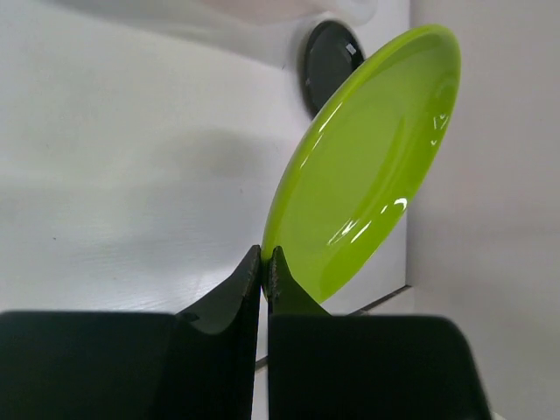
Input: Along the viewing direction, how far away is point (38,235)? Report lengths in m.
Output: 0.232
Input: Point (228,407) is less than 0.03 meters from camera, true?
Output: nope
